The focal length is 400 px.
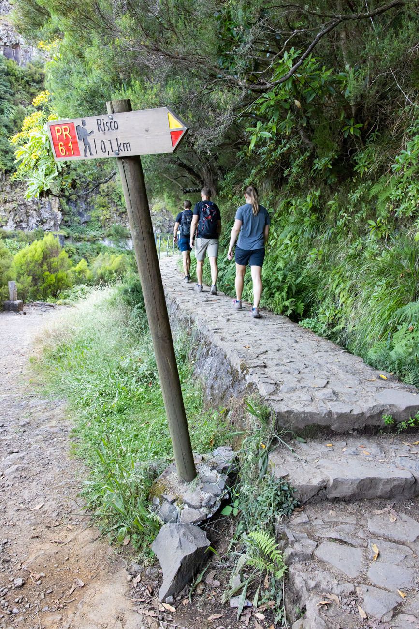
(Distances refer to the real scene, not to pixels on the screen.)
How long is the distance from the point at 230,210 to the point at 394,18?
582 cm

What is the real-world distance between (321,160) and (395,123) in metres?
1.09

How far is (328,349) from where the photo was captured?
4734 millimetres

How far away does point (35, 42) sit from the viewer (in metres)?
9.01

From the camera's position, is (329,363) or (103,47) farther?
(103,47)

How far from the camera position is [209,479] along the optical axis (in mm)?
3162

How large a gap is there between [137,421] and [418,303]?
3.32 metres

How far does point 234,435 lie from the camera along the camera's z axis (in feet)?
11.5

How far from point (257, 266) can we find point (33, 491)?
3.99m

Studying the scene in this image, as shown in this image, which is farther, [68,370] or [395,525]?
[68,370]

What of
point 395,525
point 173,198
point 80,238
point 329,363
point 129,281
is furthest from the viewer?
point 80,238

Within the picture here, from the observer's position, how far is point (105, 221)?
1442 inches

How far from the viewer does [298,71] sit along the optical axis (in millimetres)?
4977

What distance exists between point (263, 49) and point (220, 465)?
546cm

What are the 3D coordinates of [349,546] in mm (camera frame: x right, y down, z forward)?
(806, 1336, 2328)

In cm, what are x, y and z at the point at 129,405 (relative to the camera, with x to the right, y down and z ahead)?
(-104, 119, 527)

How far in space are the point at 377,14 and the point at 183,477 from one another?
18.2 feet

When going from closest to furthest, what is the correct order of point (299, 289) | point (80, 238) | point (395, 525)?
point (395, 525), point (299, 289), point (80, 238)

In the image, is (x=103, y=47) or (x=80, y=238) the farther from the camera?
(x=80, y=238)

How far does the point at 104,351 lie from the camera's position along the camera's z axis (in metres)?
7.19

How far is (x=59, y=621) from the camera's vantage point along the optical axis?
8.20ft

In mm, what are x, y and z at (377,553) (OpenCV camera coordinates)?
(935, 1332, 2256)

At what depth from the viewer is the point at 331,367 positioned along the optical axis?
13.5 ft
